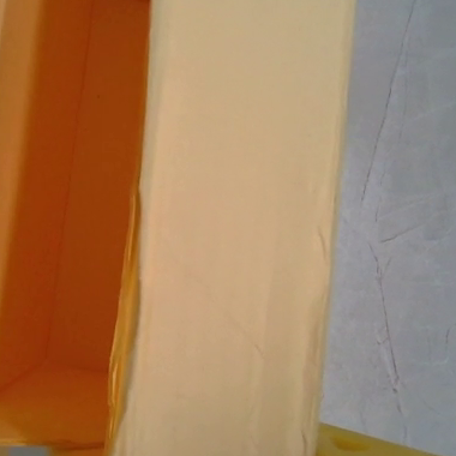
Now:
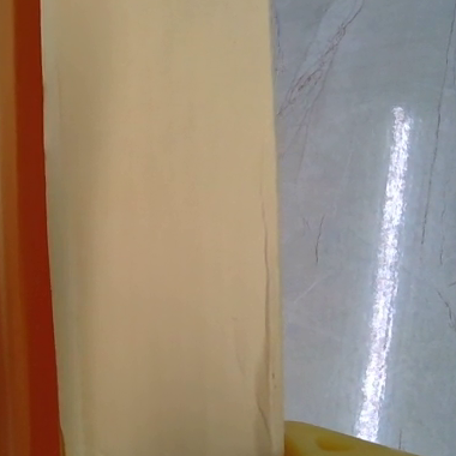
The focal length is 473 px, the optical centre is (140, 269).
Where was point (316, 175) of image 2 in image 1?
hidden
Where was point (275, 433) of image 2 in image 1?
moved
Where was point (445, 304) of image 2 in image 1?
[375, 258]
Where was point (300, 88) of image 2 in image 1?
hidden
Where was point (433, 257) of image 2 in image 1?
[370, 214]
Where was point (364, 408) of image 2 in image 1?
hidden
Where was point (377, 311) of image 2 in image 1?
hidden
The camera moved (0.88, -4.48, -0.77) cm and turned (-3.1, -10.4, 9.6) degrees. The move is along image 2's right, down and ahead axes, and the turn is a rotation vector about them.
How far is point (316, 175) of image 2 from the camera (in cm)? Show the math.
Match in image 1: hidden, so can't triangulate
Depth by eye: about 17.7 cm
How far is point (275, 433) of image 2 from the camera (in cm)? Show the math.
Match in image 1: it moved, so can't triangulate
Depth by eye: about 7.2 cm
